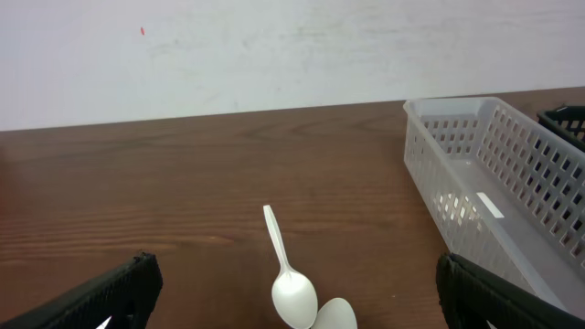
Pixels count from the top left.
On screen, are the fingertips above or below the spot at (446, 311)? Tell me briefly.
In the picture, the fingertips are above the spot at (446, 311).
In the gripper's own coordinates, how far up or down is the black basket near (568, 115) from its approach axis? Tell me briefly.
Move the gripper 3.4 cm down.
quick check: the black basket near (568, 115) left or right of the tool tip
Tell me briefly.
right
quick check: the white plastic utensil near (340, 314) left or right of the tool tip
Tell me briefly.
right
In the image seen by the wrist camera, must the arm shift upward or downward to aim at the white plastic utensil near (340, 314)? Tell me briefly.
Direction: down.
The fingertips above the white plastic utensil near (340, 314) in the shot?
Yes.
